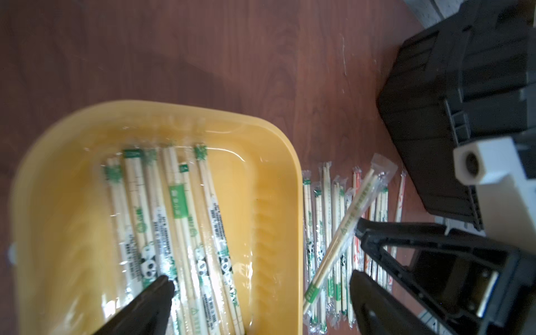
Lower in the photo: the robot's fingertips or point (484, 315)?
point (484, 315)
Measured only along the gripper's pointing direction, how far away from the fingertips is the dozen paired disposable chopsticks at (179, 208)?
7.1 cm
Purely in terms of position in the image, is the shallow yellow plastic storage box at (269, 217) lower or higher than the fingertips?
higher
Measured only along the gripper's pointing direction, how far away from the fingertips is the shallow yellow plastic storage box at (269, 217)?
8.9 cm
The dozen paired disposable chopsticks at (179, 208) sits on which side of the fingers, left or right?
left
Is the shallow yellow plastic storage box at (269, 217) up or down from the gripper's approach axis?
down
